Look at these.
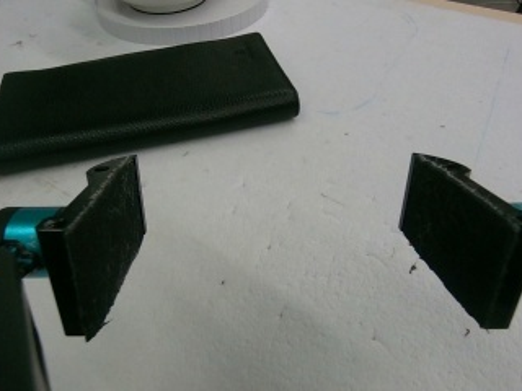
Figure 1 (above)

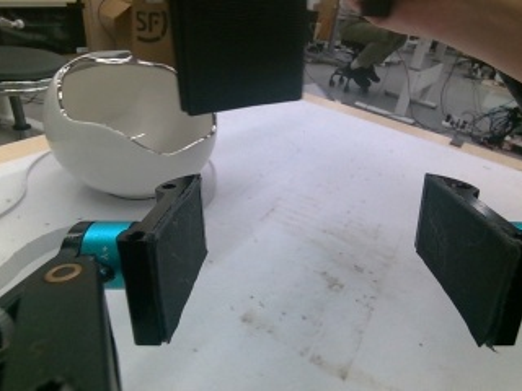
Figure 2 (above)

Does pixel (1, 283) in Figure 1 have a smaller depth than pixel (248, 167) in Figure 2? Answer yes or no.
yes
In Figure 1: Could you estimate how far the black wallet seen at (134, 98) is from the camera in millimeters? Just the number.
213
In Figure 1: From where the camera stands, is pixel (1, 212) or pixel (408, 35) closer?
pixel (1, 212)
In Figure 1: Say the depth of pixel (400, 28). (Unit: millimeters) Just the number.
307
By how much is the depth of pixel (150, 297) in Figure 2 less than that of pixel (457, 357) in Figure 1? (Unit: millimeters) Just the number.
59
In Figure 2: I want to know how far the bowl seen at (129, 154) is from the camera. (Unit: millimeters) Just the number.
261
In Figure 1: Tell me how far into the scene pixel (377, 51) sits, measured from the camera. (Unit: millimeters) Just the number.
282
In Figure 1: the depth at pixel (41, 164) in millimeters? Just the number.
195
